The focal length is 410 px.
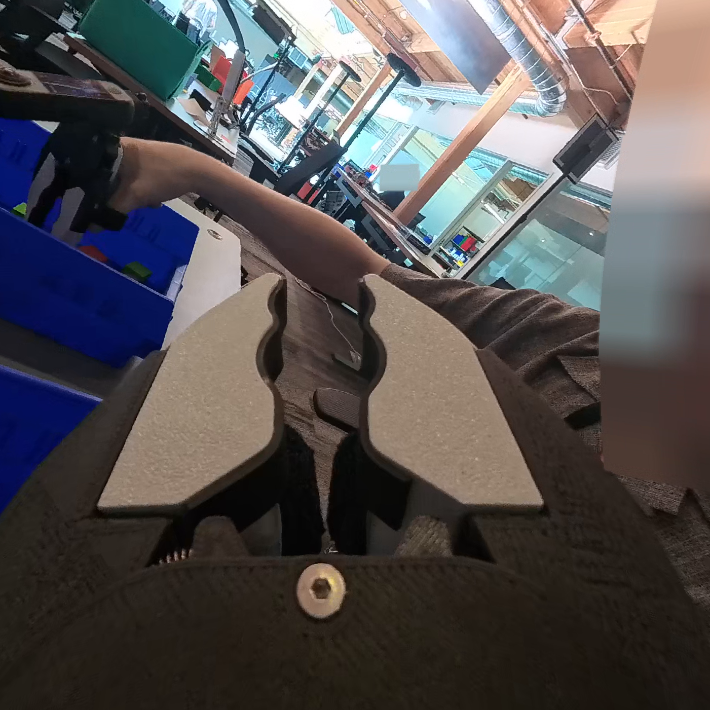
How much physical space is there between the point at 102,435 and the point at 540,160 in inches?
210.09

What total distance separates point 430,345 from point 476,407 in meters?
0.020

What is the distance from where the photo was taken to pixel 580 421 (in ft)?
1.229

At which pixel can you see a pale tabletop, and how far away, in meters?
(206, 271), 0.668 meters

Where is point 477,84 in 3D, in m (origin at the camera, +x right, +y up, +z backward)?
(1.231, 2.746, -3.950)

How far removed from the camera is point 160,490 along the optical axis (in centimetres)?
6.5

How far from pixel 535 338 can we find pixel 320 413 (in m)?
0.342

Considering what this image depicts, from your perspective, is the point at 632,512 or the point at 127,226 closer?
the point at 632,512

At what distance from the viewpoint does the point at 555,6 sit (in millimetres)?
3505

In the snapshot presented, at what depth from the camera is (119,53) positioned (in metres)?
1.481

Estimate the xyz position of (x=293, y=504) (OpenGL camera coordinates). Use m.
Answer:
(-0.034, -0.078, -0.227)

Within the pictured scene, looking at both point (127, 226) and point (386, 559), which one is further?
point (127, 226)

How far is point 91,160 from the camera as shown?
1.125 ft

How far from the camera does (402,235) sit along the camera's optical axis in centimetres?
303.2

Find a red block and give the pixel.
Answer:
(94, 253)

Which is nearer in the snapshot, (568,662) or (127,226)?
(568,662)

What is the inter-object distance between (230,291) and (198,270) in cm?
6.3

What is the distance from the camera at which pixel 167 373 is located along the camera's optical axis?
0.086m

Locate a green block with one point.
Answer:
(138, 272)

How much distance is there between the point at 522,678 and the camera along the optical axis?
0.158 ft
